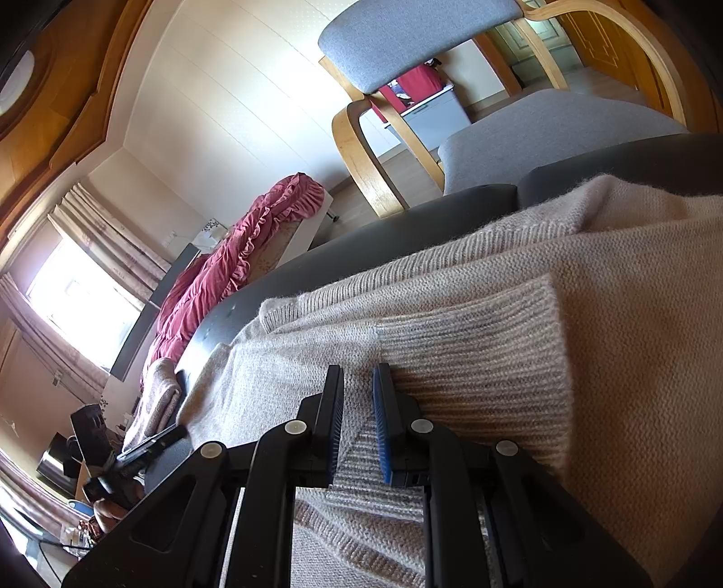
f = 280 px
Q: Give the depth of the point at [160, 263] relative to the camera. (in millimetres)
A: I'd estimate 2794 mm.
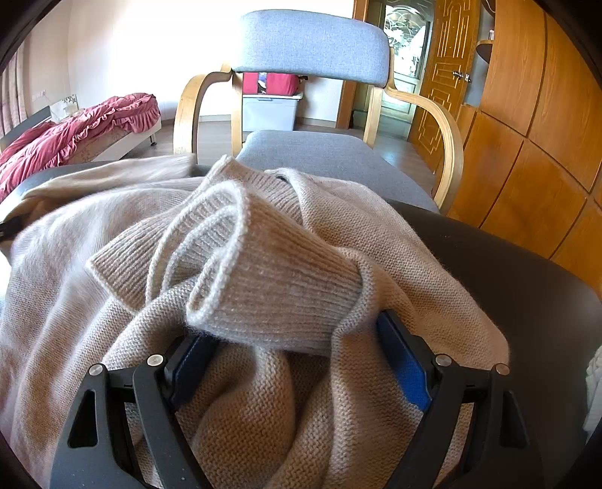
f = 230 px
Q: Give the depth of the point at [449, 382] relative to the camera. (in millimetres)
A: I'd estimate 55 mm.
